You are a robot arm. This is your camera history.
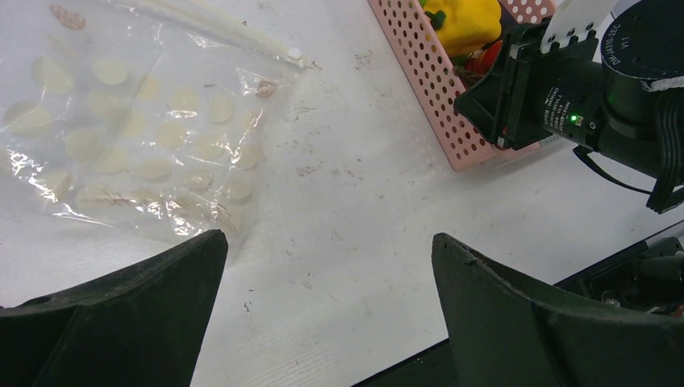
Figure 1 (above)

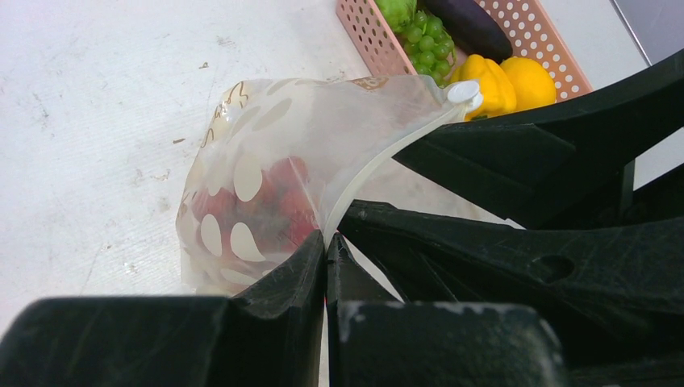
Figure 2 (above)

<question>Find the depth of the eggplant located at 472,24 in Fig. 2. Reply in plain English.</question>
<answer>In camera coordinates, the eggplant located at 472,24 in Fig. 2 has a depth of 42.8 cm.</answer>
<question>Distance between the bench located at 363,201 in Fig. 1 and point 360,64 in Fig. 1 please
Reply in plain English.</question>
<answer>Measured point to point, the bench located at 363,201 in Fig. 1 and point 360,64 in Fig. 1 are 18.0 cm apart.</answer>
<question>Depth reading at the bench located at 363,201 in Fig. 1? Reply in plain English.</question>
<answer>By my estimate, the bench located at 363,201 in Fig. 1 is 39.7 cm from the camera.</answer>
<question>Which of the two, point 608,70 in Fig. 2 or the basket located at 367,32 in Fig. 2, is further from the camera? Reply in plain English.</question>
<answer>Between the basket located at 367,32 in Fig. 2 and point 608,70 in Fig. 2, the one that lies farther from the camera is point 608,70 in Fig. 2.</answer>
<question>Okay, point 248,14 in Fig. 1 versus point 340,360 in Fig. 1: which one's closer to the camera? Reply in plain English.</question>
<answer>Of the two, point 248,14 in Fig. 1 and point 340,360 in Fig. 1, the one nearest the camera is point 340,360 in Fig. 1.</answer>
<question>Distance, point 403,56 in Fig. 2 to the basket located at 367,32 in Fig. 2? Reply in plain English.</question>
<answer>A straight line from point 403,56 in Fig. 2 to the basket located at 367,32 in Fig. 2 would be 6.9 cm long.</answer>
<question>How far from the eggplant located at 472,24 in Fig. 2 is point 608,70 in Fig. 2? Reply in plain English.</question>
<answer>Taking depth into account, point 608,70 in Fig. 2 and the eggplant located at 472,24 in Fig. 2 are 28.6 cm apart.</answer>
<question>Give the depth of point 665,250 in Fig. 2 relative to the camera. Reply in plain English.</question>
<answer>Point 665,250 in Fig. 2 lies at roughly 6.9 cm from the camera.</answer>
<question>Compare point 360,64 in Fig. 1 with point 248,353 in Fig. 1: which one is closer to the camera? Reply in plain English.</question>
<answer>When point 360,64 in Fig. 1 and point 248,353 in Fig. 1 are compared by distance to the camera, the closer is point 248,353 in Fig. 1.</answer>
